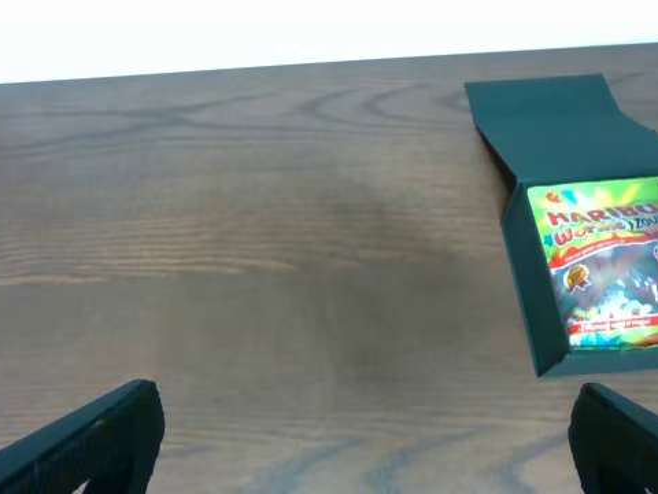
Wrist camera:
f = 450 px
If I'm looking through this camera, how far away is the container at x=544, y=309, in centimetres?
40.6 cm.
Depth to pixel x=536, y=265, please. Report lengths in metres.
0.420 m.
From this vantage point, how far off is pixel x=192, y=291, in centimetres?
51.1 cm.
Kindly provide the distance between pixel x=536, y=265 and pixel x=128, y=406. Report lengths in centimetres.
41.2 cm.
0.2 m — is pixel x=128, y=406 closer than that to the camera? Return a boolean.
True
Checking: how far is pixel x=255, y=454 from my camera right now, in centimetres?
41.9 cm.
